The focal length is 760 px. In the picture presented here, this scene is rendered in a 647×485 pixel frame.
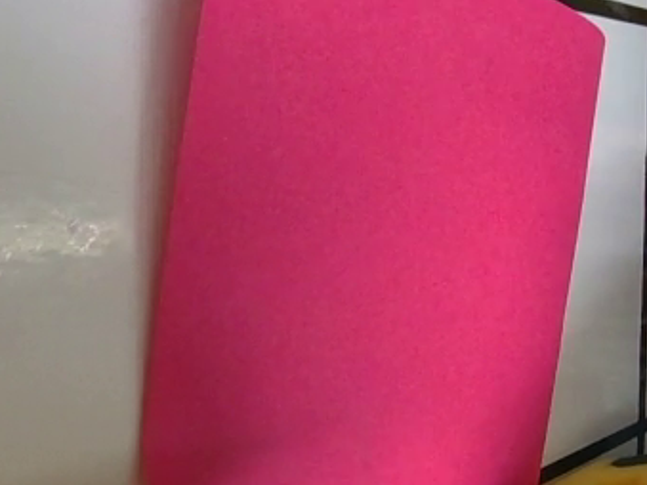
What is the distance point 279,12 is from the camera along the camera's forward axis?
0.348ft

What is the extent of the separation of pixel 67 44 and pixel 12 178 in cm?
1.7

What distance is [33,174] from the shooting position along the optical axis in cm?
8.7

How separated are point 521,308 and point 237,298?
0.07 meters

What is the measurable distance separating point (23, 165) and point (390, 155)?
0.06 m

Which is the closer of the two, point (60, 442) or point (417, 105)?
point (60, 442)

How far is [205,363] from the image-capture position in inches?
4.03

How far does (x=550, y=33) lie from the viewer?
0.480 ft

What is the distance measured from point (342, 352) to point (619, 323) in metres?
0.09

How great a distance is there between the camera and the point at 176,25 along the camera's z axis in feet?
0.33

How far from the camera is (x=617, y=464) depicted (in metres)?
0.17

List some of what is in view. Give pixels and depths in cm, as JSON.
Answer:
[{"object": "paper", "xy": [369, 260], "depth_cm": 12.0}]

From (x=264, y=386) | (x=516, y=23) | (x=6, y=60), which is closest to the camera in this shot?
(x=6, y=60)

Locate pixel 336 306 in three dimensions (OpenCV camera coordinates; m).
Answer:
(0.002, 0.010, 0.117)

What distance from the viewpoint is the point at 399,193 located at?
12.4cm

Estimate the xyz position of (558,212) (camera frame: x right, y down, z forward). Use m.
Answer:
(0.047, -0.006, 0.153)

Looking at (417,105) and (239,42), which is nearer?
(239,42)

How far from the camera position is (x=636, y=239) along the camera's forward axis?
0.18m
